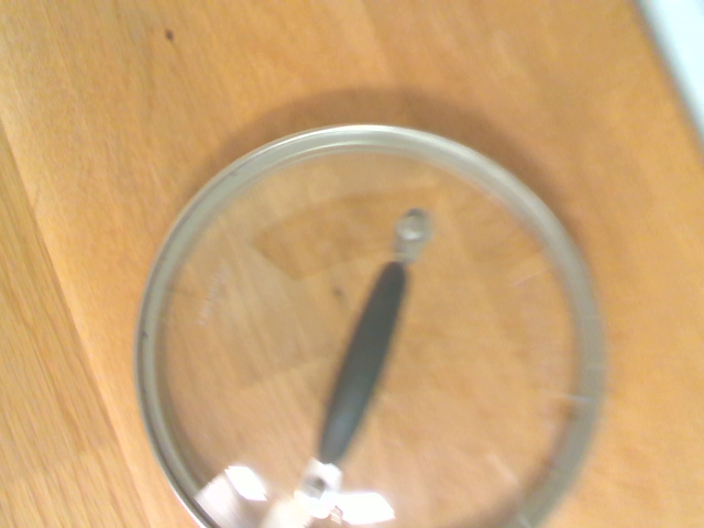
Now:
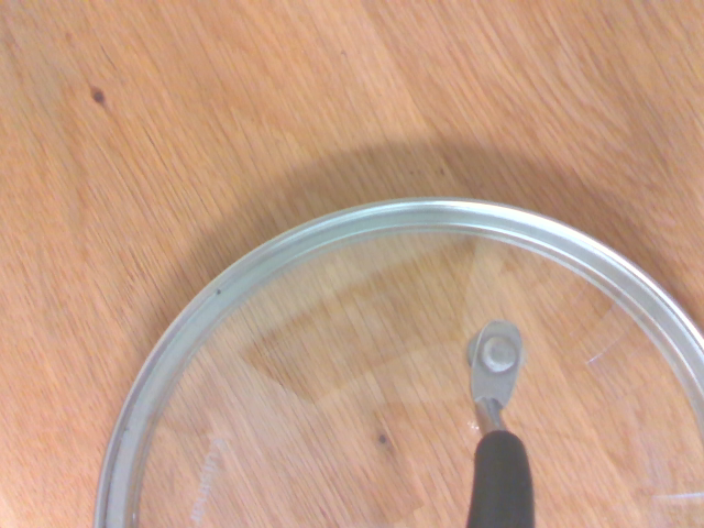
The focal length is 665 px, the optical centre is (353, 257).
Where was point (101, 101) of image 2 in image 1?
[171, 39]
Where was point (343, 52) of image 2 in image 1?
[340, 21]
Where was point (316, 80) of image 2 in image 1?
[319, 39]
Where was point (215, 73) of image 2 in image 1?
[250, 27]
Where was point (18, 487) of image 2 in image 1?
[86, 293]
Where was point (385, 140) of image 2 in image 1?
[363, 86]
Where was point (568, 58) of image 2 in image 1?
[499, 42]
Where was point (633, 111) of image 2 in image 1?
[541, 84]
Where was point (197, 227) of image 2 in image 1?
[226, 132]
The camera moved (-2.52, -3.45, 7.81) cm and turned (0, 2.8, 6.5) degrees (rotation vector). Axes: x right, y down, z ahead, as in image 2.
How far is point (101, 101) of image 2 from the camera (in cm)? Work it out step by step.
In image 1: (171, 39)
Lens distortion: small
Corrected for the turn = (171, 39) rotated by (0, -2.8, -6.5) degrees = (112, 60)
Shift in y = 60 - 101 = -41 px
Pixels from centre = 60 - 257 = -197 px
Depth = (focal length · move down - pixels from centre · move ahead) / shift = (665 · (-3.45) - (-197) · 7.81) / (-41) = (-2294.25 - (-1538.57)) / (-41) = -755.68 / (-41) = 18.4 cm
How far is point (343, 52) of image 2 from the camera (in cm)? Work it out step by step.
In image 1: (340, 21)
Lens distortion: small
Corrected for the turn = (340, 21) rotated by (0, -2.8, -6.5) degrees = (281, 25)
Shift in x = 281 - 343 = -62 px
Pixels from centre = 281 - 353 = -72 px
Depth = (focal length · move right - pixels from centre · move ahead) / shift = (665 · (-2.52) - (-72) · 7.81) / (-62) = (-1675.8 - (-562.32)) / (-62) = -1113.48 / (-62) = 18.0 cm
